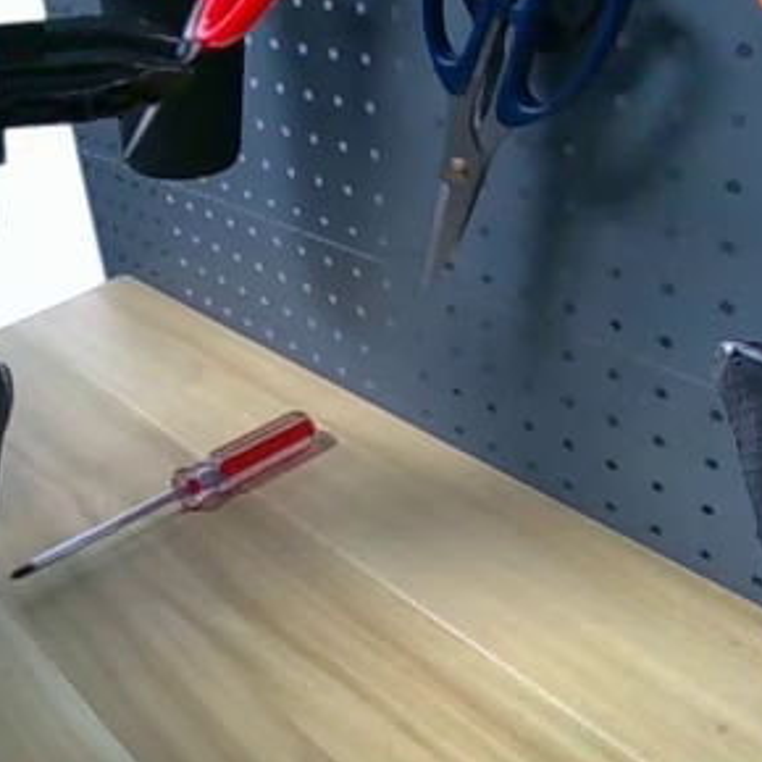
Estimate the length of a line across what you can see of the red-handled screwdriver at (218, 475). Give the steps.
Real span ≈ 16.5 cm
Opposite edges: (43, 569), (314, 424)
Apparent span = sqrt((314 - 43)^2 + (569 - 424)^2) = 307 px
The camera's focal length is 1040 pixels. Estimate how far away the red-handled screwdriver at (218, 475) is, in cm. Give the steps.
Depth = focal length * real span / apparent span = 1040 * 16.5 / 307 = 55.9 cm
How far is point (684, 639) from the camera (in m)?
0.419
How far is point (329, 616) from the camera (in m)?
0.462
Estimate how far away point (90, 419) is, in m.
0.631
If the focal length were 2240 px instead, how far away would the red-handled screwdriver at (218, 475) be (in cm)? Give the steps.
Depth = focal length * real span / apparent span = 2240 * 16.5 / 307 = 120.4 cm
